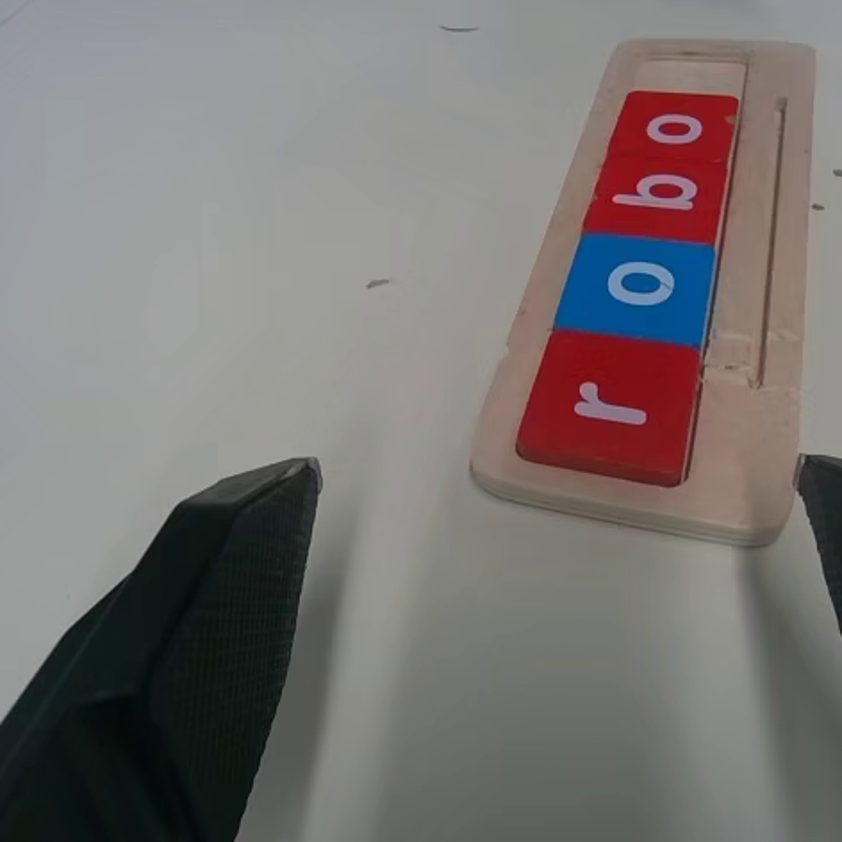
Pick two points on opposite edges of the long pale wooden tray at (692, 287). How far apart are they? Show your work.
True size ≈ 5.9 cm
Opposite edges: (533, 273), (803, 297)
Size in the image = √((803 - 533)² + (297 - 273)²) = 271 px
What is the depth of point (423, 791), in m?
0.10
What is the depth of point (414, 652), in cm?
11.8
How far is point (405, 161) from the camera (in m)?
0.20
